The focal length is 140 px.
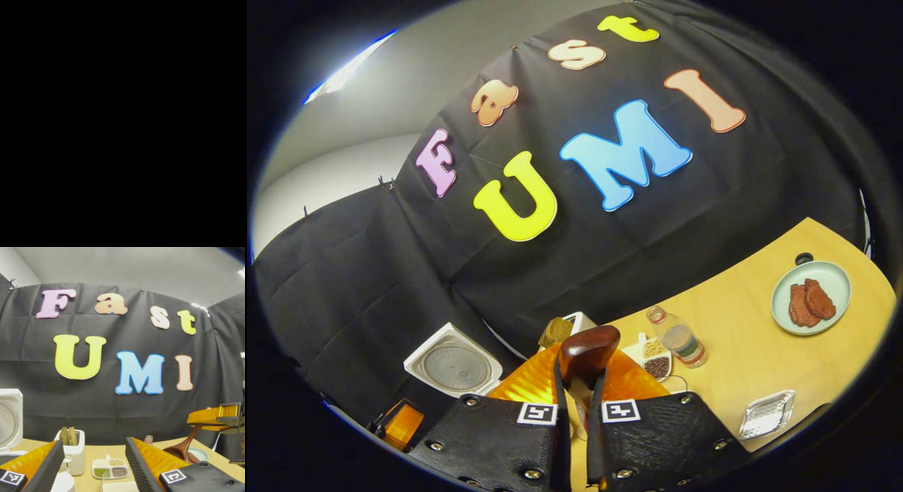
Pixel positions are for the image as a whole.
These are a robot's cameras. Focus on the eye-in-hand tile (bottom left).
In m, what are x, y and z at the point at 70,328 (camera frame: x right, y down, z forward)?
(-0.364, -0.347, 0.924)

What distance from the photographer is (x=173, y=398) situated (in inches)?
41.84

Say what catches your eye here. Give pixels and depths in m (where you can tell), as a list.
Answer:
- white toaster (73, 448): 0.461 m
- wooden spoon (181, 448)

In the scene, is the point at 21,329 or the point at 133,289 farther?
the point at 133,289

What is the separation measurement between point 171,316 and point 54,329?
1.004 metres

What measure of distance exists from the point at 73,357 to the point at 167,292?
9.077 ft

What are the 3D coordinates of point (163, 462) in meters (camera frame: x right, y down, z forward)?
(0.040, 0.084, 0.089)

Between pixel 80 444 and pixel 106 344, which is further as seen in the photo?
pixel 106 344

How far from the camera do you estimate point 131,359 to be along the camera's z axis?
1.009 metres

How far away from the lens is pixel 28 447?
1.951ft

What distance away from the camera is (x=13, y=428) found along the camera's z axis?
34.5cm

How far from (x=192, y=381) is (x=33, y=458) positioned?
1.293 meters

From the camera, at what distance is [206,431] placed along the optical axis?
2.740 feet

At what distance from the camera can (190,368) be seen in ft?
3.755

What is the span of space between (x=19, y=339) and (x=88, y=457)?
3.309ft

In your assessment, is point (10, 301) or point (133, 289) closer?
point (10, 301)

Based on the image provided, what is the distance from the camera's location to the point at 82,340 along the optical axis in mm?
943

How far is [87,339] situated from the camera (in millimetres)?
941
